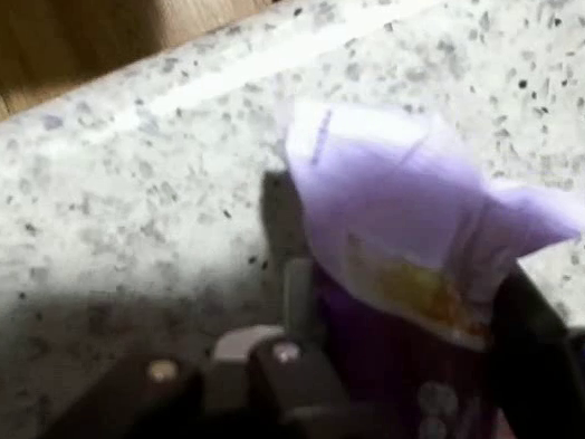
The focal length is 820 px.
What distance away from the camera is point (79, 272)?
0.730 feet

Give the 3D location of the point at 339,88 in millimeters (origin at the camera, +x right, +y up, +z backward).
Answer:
(12, 35, -221)

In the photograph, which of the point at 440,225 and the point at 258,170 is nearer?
the point at 440,225

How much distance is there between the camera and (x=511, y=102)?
0.227 m

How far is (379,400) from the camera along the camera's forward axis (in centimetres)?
15.1

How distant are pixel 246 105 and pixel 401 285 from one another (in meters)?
0.089

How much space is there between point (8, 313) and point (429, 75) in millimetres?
132

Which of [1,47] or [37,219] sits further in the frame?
[1,47]

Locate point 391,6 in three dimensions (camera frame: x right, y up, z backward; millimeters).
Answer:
(26, 57, -220)

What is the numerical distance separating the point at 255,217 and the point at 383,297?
3.25 inches

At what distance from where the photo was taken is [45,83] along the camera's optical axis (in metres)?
1.060

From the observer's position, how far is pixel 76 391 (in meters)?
0.228

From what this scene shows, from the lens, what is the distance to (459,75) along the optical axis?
0.735 ft

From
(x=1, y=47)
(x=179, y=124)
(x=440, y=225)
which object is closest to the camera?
(x=440, y=225)

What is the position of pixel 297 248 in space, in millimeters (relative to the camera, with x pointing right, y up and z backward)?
(1, -8, -227)

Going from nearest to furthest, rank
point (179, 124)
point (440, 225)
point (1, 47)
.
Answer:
point (440, 225) → point (179, 124) → point (1, 47)

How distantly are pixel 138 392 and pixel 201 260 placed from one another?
113 mm

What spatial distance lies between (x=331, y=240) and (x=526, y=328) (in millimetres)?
37

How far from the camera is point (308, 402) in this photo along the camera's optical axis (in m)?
0.108

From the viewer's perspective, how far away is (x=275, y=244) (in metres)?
0.227

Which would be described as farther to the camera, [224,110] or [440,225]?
[224,110]

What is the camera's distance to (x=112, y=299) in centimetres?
22.5

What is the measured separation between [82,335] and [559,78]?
149 mm
